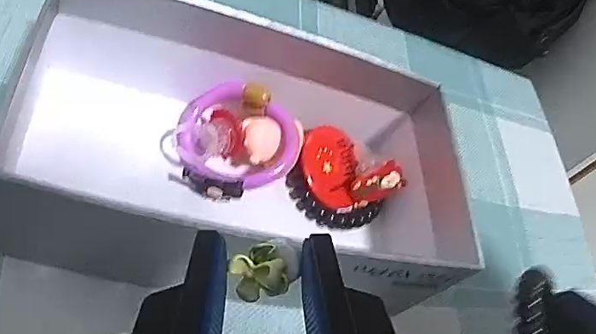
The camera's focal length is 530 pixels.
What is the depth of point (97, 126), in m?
0.226
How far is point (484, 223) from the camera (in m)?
0.292
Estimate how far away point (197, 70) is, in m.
0.235
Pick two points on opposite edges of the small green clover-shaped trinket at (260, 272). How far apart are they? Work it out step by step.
Real size ~ 1.4 cm
Opposite edges: (253, 245), (267, 296)
Apparent size = sqrt((267 - 253)**2 + (296 - 245)**2) = 53 px
